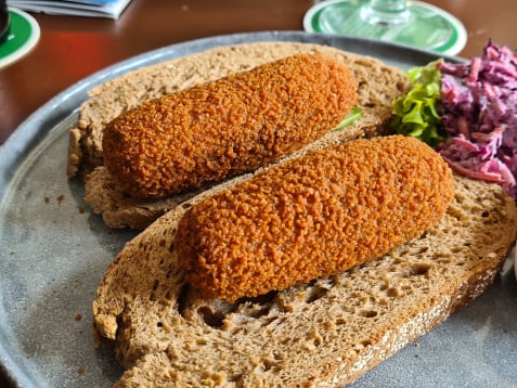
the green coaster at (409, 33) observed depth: 50 cm
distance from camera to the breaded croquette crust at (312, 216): 32 cm
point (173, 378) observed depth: 29 cm
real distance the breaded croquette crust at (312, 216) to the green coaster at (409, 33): 21 cm
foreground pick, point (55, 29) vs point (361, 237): point (361, 237)
